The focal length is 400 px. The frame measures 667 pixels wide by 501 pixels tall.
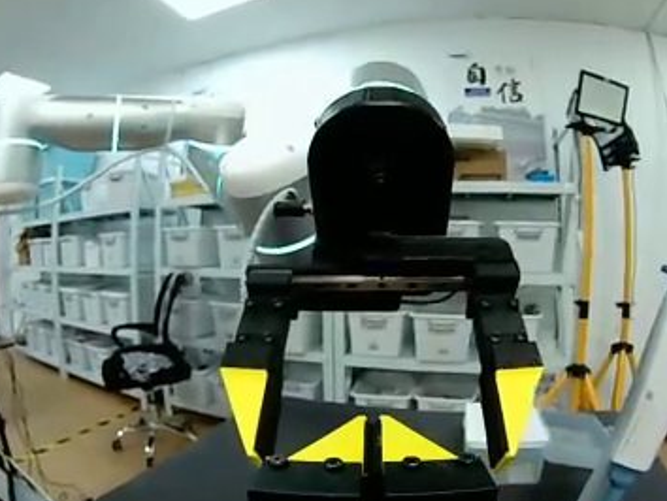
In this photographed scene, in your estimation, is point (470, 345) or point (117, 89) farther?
point (117, 89)

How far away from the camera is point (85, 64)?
2705 millimetres

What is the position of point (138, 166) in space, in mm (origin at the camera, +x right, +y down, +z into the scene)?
(-1305, -567, 2389)

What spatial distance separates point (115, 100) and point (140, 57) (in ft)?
9.375

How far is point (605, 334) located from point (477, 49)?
6.316 feet

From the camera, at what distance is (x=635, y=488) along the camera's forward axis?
307 mm

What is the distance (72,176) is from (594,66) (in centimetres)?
417.7

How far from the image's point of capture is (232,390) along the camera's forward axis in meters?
0.140

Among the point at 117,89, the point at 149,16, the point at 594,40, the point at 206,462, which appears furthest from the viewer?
the point at 117,89

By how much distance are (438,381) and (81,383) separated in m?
2.822

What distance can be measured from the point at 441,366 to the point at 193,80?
2845 millimetres

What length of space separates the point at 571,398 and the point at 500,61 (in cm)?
200.5

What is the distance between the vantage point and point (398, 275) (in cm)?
18.7

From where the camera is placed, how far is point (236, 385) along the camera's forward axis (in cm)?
14.2

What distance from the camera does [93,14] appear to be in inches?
79.50

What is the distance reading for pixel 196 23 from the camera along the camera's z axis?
2378mm

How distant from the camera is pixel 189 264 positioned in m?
2.207

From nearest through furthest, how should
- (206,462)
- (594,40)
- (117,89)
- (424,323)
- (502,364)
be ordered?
1. (502,364)
2. (206,462)
3. (424,323)
4. (594,40)
5. (117,89)

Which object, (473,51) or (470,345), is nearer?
(470,345)

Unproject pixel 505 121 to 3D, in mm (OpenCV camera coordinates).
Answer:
(1012, -792, 2141)

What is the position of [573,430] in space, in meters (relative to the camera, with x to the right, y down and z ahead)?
(0.348, 0.262, 0.461)

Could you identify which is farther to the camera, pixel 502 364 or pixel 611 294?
pixel 611 294

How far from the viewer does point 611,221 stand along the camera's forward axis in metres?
1.871
